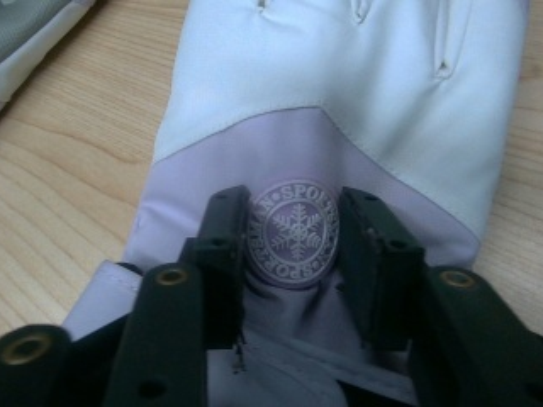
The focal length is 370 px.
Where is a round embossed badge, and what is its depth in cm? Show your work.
Pixel: (294, 212)
Opposite edges: (293, 182), (293, 287)
Apparent size = 287 - 182 = 105 px
Actual size ≈ 2.6 cm
Distance from the camera = focal length × actual size / apparent size = 370 × 2.6 / 105 = 9.2 cm
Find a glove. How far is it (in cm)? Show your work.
Pixel: (336, 94)
Opposite edges: (155, 160), (485, 225)
Apparent size = √((485 - 155)² + (225 - 160)²) = 336 px
Actual size ≈ 9.3 cm
Distance from the camera = focal length × actual size / apparent size = 370 × 9.3 / 336 = 10.2 cm
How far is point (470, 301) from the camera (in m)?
0.060
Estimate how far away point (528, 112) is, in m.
0.124
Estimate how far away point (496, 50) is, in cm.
10.2
